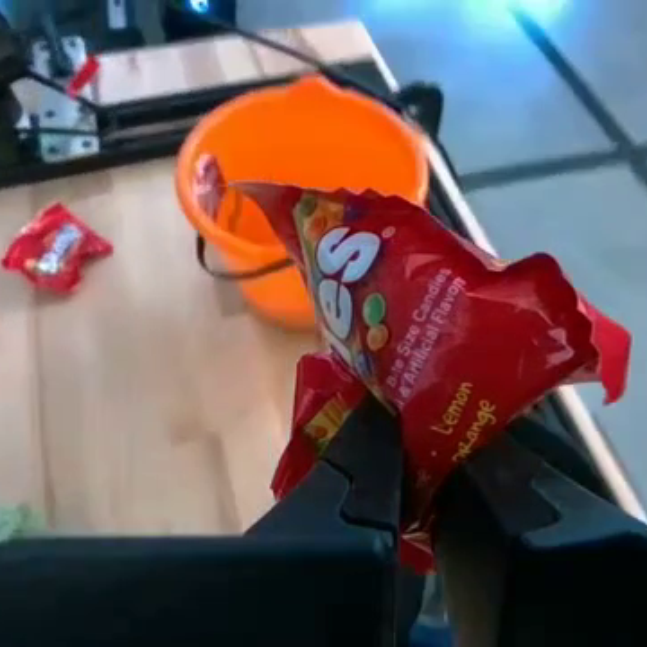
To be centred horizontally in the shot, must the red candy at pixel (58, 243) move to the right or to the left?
right
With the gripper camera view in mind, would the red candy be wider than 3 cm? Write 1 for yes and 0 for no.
1
